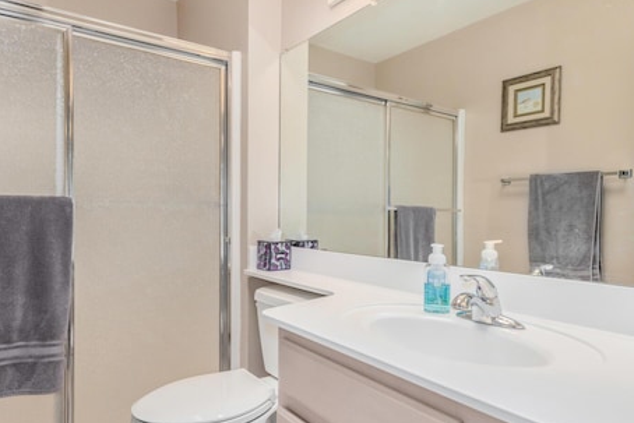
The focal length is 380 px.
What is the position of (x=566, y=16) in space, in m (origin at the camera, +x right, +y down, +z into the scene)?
(0.59, -0.47, 1.01)

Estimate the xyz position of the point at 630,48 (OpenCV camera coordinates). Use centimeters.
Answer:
(67, -35, 93)

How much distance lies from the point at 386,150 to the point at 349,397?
943mm

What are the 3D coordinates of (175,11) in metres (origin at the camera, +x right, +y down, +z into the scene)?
(-0.92, -1.28, 2.35)

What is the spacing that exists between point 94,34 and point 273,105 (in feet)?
2.65

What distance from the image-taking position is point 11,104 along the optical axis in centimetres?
123

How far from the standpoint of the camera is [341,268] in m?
1.52

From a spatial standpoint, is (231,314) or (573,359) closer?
(573,359)

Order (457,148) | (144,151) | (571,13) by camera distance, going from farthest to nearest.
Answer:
(144,151)
(457,148)
(571,13)

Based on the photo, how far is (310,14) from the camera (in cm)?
168

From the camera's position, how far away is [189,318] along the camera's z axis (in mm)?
1680

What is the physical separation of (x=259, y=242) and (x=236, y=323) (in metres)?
0.44

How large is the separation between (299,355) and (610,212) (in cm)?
77

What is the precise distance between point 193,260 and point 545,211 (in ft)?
4.34

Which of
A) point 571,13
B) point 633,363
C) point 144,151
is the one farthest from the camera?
point 144,151

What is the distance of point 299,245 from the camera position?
1.72 metres

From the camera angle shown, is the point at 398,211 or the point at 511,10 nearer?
the point at 511,10

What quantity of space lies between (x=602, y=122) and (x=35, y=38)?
5.75 feet

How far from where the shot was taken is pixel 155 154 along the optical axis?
1570 mm

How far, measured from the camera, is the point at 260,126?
178 cm

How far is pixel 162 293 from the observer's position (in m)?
1.60

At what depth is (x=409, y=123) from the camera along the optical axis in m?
1.35

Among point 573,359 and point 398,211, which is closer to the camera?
point 573,359
